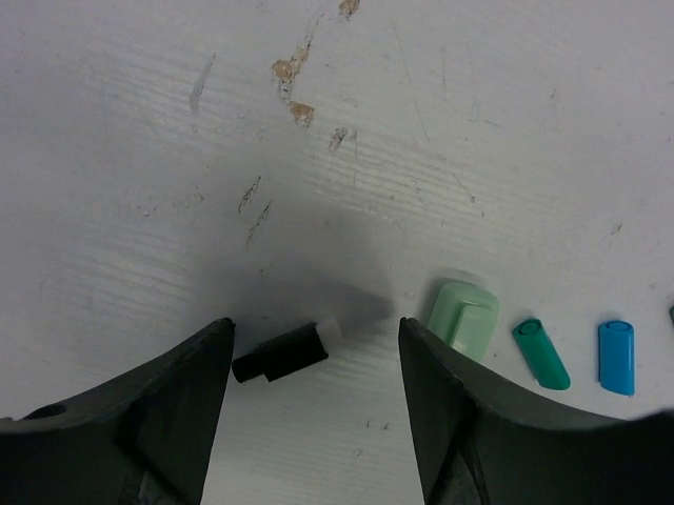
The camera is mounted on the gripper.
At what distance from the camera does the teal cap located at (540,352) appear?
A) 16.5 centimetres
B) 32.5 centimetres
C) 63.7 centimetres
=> A
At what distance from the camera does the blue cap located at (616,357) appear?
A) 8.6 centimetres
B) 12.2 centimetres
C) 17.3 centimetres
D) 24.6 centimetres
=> C
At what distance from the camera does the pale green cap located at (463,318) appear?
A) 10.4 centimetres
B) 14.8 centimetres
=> B
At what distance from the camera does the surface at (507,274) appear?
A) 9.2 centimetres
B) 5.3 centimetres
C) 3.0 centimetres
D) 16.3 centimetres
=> D
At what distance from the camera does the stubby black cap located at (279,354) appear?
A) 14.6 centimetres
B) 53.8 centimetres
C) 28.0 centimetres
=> A
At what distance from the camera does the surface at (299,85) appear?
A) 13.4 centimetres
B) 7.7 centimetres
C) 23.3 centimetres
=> A
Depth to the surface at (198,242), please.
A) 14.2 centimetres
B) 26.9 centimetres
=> A
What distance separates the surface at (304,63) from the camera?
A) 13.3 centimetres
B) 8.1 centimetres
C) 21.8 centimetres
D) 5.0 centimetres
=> A
